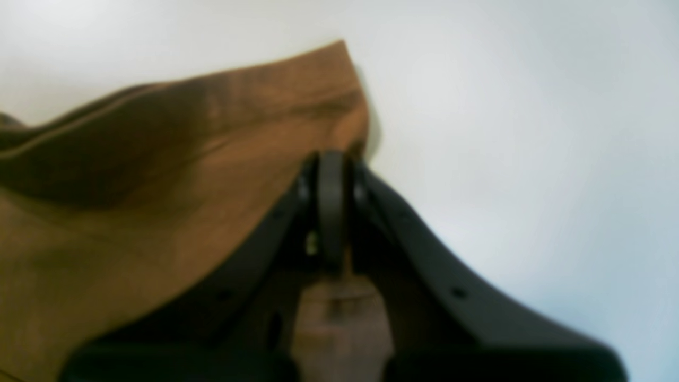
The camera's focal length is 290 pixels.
Say the depth of the point at x=180, y=257.
Approximately 130 mm
what is distance between the point at x=368, y=25 and the point at x=646, y=105
Approximately 138 mm
Estimate, in the real 3D scene, the distance from the point at x=199, y=196 to the point at x=157, y=293.
Approximately 46 mm
Estimate the distance from the camera to the point at x=646, y=105.
Approximately 136 mm
